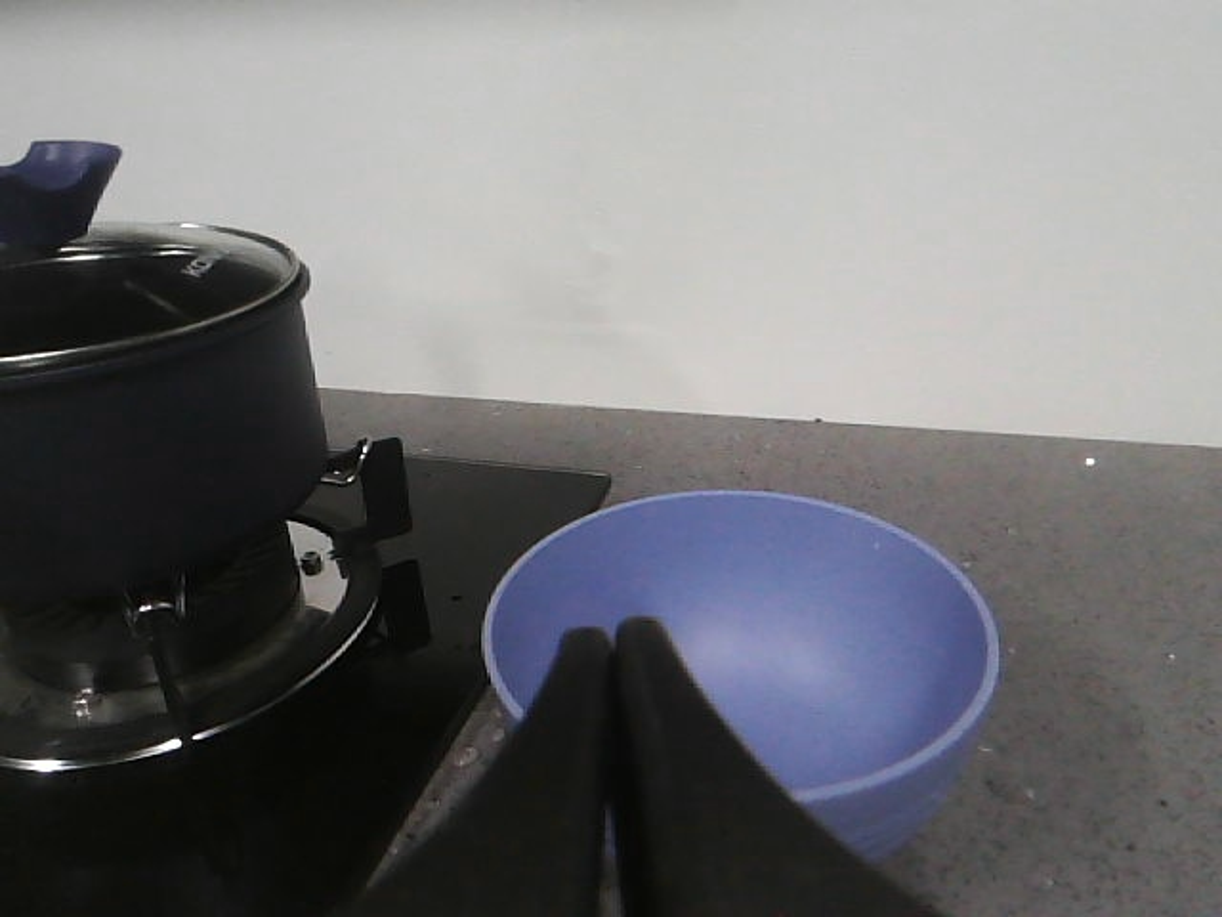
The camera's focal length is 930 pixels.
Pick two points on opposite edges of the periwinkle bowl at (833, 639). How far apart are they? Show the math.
Actual size ~ 14.9 cm
Opposite edges: (529, 550), (976, 731)
Size in pixels = sqrt((976 - 529)**2 + (731 - 550)**2) = 482 px
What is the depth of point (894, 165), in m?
0.53
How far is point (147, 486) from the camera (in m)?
0.30
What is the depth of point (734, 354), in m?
0.59
